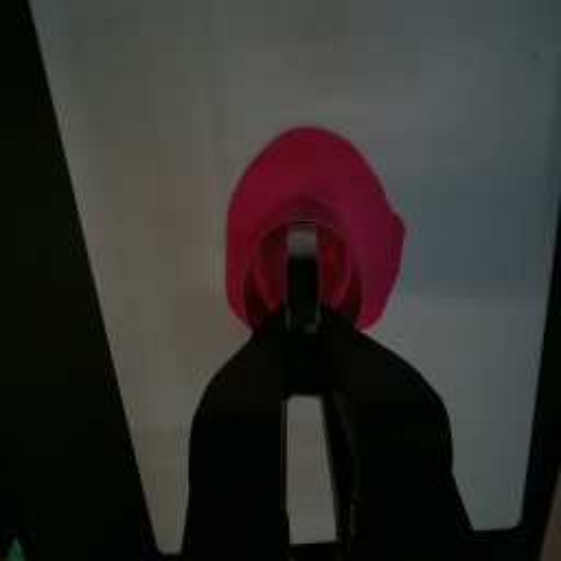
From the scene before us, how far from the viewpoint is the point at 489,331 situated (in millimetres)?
226

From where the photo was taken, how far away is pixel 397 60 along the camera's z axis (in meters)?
0.188

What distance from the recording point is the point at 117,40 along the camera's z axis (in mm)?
188

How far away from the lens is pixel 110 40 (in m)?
0.188

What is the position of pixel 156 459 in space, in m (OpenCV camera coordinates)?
(-0.092, 0.101, 0.257)

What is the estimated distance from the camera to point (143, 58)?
0.624 feet

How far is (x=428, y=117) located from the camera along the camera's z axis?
0.195 m

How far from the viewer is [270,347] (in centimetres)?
10.3

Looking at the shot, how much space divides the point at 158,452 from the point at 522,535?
11.25 inches

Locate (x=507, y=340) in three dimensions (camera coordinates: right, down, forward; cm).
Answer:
(15.3, 3.0, 22.8)

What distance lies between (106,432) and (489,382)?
0.276 m

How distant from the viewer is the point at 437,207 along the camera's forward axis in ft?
0.681

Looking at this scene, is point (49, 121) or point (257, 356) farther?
point (49, 121)

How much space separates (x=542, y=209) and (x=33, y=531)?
408 millimetres

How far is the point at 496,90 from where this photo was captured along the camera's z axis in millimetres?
191

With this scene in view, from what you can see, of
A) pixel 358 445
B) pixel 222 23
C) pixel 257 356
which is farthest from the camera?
pixel 222 23

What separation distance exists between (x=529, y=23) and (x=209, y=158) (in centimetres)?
18.3

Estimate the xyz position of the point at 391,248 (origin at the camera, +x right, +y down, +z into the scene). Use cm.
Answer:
(7.0, -1.5, 21.2)

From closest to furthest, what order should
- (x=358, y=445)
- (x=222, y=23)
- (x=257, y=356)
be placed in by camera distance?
(x=358, y=445) → (x=257, y=356) → (x=222, y=23)

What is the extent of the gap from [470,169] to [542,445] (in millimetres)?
166

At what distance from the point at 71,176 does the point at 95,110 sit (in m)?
0.034

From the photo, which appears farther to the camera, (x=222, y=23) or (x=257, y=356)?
(x=222, y=23)
